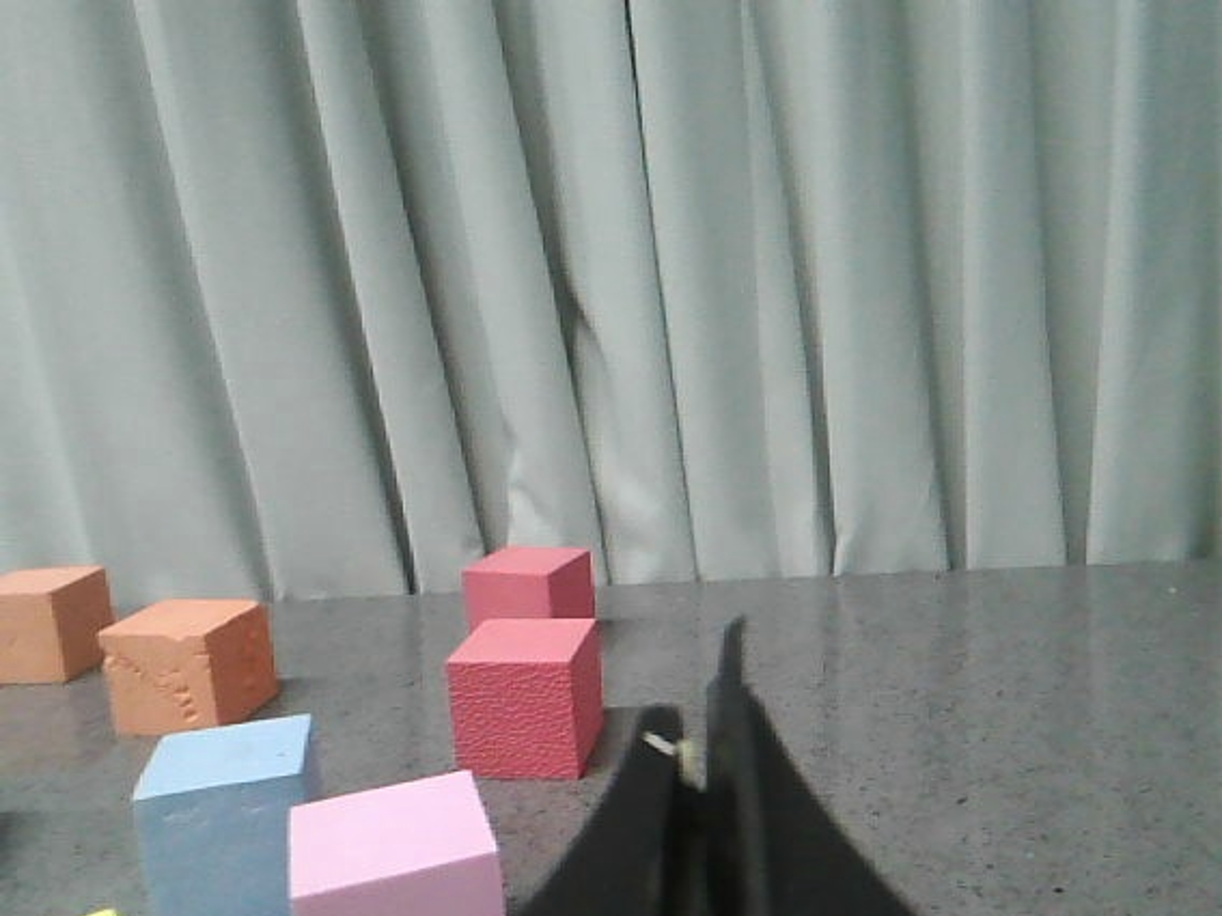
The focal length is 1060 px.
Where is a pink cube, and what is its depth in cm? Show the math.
Pixel: (524, 673)
Edges: (524, 619), (524, 776)
Size in the image = 776 - 619 = 157 px
Real size ≈ 7.8 cm
Distance from the camera = focal length × real size / size in the image = 1060 × 7.8 / 157 = 52.7 cm
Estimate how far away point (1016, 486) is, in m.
0.785
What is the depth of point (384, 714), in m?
0.598
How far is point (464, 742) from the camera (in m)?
0.509
